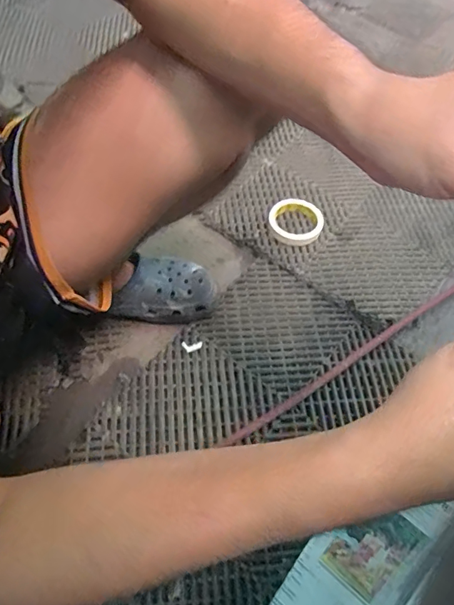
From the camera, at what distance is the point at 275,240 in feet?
2.59

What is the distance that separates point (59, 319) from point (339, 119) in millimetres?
540

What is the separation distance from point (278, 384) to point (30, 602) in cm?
46.7

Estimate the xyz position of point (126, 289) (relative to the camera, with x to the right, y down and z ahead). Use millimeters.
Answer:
(-148, -20, 667)

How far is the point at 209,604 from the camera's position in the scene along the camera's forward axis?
0.52 meters

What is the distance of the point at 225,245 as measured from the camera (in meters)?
0.81

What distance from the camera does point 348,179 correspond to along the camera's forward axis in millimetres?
884

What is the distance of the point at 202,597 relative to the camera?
0.53 metres

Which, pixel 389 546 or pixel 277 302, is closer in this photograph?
pixel 389 546

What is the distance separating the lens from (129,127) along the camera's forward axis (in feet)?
1.30

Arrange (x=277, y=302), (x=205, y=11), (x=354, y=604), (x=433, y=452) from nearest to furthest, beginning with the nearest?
1. (x=433, y=452)
2. (x=205, y=11)
3. (x=354, y=604)
4. (x=277, y=302)

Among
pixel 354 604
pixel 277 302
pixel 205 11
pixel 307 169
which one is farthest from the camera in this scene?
pixel 307 169

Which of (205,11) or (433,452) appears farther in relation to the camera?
(205,11)

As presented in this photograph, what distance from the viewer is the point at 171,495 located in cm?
23.1

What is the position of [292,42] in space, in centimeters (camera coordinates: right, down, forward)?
(3.8, -15.2, 26.7)

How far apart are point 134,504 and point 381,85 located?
252 millimetres

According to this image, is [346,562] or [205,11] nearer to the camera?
[205,11]

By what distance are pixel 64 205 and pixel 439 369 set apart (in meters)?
0.37

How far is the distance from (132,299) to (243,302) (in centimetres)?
17.9

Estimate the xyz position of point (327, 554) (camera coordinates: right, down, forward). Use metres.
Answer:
(0.094, 0.237, 0.428)

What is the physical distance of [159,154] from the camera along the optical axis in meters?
0.40

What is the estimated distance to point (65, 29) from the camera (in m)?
1.04

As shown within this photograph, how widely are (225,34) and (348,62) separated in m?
0.09
